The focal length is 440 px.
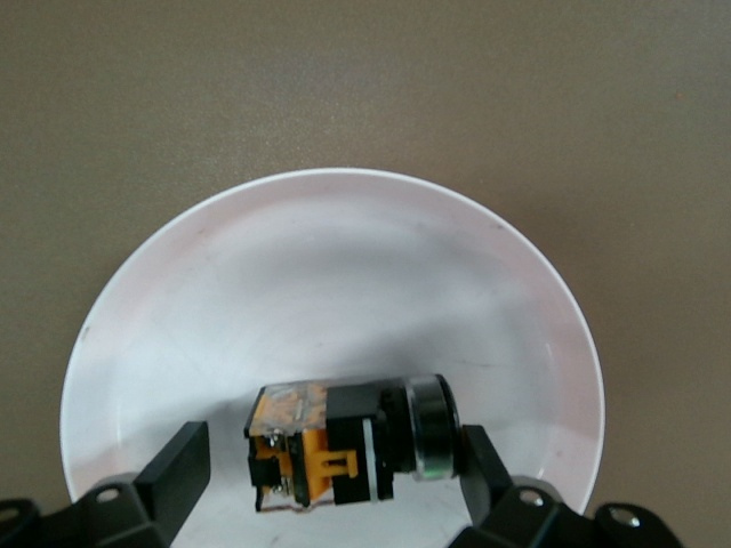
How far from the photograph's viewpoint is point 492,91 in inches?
6.10

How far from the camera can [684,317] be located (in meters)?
0.17

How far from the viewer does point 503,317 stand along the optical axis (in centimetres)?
16.4

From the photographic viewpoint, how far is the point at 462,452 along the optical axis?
139 mm

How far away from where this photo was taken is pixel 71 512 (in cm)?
10.3

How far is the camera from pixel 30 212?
0.496ft

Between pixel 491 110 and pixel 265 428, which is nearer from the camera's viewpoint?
pixel 265 428

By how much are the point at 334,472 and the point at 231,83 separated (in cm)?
13.0

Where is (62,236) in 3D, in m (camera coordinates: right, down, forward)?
(-0.107, -0.014, 0.153)

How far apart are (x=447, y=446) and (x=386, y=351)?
4.3cm

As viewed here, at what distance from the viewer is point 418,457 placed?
0.14 metres

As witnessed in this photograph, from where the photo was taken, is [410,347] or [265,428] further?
[410,347]

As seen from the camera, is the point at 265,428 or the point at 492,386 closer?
the point at 265,428

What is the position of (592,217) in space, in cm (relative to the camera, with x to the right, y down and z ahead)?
(8.4, -2.2, 16.4)

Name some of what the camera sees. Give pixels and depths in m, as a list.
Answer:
- orange switch (346, 456): 0.130 m

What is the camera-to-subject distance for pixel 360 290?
0.16 meters

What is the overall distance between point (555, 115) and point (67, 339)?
0.636ft

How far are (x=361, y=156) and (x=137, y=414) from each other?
4.85 inches
